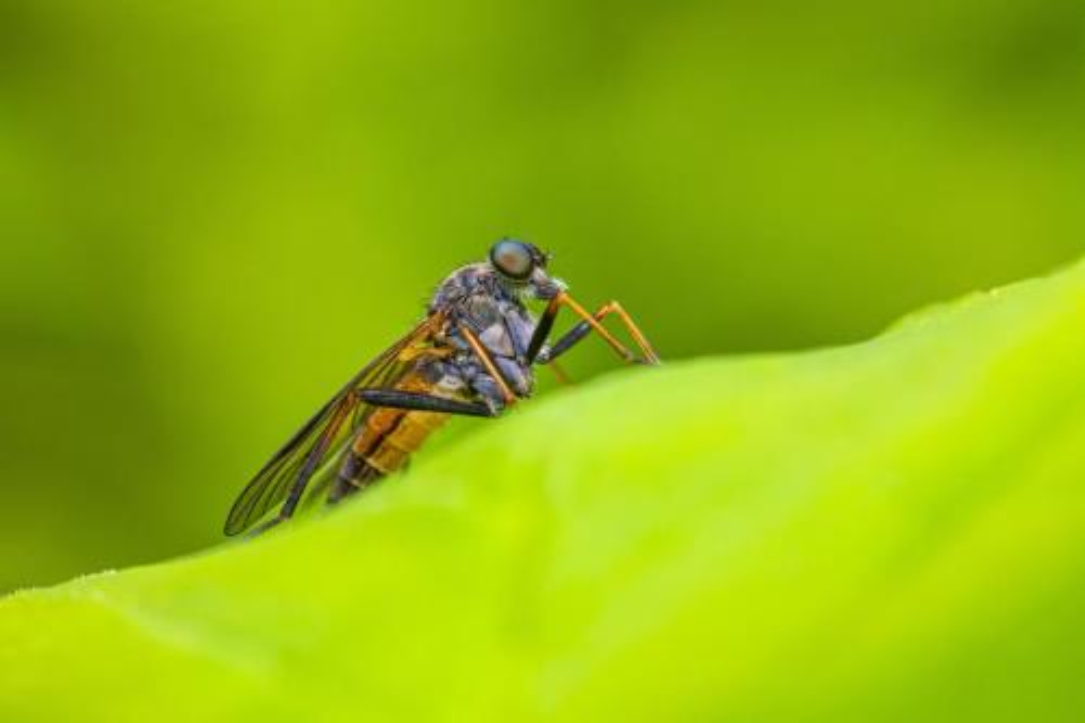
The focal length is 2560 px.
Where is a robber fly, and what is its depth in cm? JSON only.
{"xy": [435, 378], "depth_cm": 7.5}
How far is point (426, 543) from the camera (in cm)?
4.0
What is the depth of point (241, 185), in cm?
7.9
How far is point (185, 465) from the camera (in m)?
0.077
